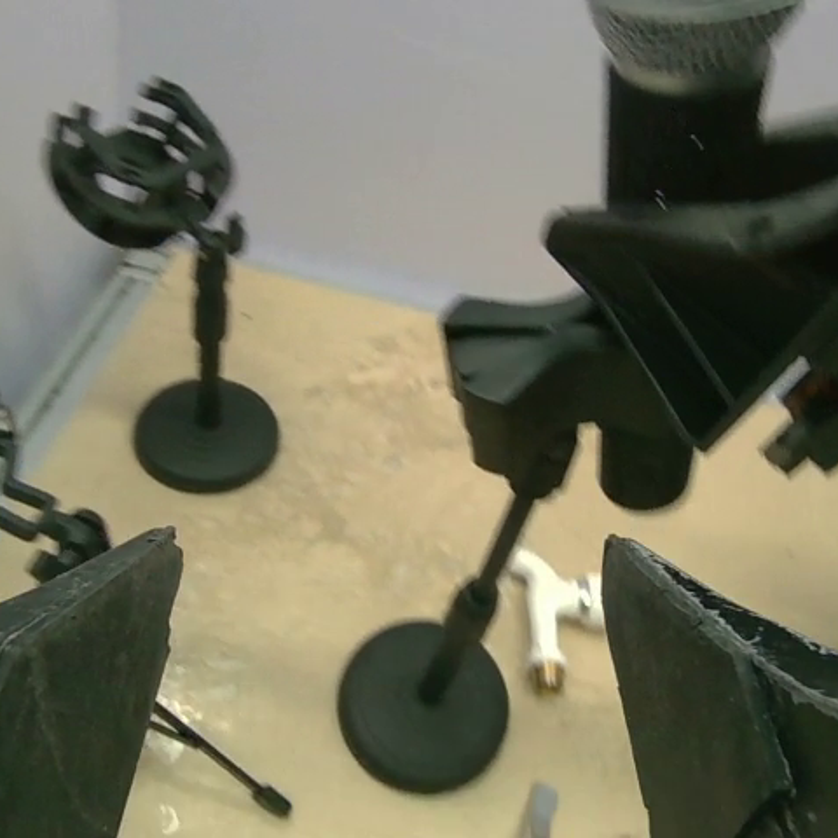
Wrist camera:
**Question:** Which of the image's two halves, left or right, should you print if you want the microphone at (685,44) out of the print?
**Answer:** left

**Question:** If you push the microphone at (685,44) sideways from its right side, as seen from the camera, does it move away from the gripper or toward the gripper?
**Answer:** toward the gripper

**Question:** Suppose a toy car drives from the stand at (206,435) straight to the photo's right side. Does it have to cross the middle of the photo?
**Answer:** yes

